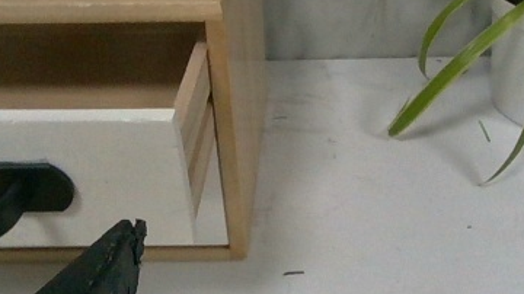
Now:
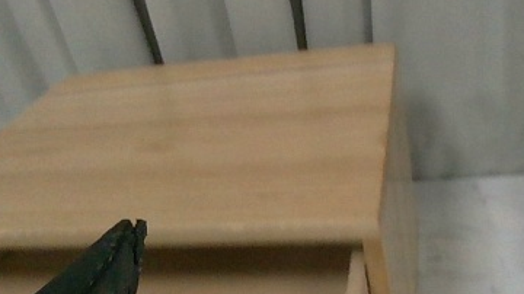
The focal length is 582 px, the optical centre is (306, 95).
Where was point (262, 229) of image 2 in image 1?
[109, 6]
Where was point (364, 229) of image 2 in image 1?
[208, 9]
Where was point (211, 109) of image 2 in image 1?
out of view
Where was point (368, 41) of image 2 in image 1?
out of view
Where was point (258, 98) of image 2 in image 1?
out of view
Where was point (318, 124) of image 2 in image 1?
out of view
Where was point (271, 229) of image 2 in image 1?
[118, 6]
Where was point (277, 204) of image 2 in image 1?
out of view
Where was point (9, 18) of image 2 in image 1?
out of view
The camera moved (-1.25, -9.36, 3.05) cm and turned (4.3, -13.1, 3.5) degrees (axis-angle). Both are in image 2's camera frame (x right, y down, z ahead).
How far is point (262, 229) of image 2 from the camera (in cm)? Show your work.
Match in image 1: (109, 6)
Lens distortion: small
Corrected for the turn = (109, 6) rotated by (-4.3, 13.1, -3.5) degrees = (246, 61)
Shift in y = 61 - 229 = -168 px
Pixels from centre = 61 - 95 = -34 px
Depth = (focal length · move down - pixels from centre · move ahead) / shift = (582 · (-9.36) - (-34) · 3.05) / (-168) = (-5447.52 - (-103.7)) / (-168) = -5343.82 / (-168) = 31.8 cm
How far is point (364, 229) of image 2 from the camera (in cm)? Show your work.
Match in image 1: (208, 9)
Lens distortion: small
Corrected for the turn = (208, 9) rotated by (-4.3, 13.1, -3.5) degrees = (339, 56)
Shift in y = 56 - 229 = -173 px
Pixels from centre = 56 - 95 = -39 px
Depth = (focal length · move down - pixels from centre · move ahead) / shift = (582 · (-9.36) - (-39) · 3.05) / (-173) = (-5447.52 - (-118.95)) / (-173) = -5328.57 / (-173) = 30.8 cm
